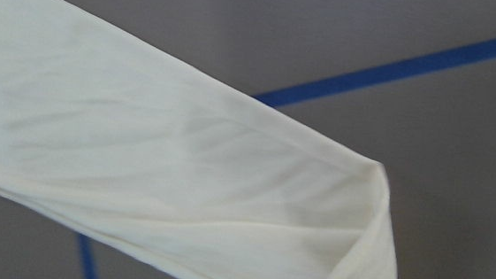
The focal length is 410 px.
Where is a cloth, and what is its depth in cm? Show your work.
Pixel: (121, 143)
Edges: (141, 259), (227, 86)
Size in the image = sqrt((227 - 141)^2 + (259 - 86)^2) = 193 px
Real size: about 12.7 cm
Depth = focal length * real size / size in the image = 410 * 12.7 / 193 = 27.0 cm
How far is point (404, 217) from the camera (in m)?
0.234
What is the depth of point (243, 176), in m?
0.254
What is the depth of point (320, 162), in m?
0.242
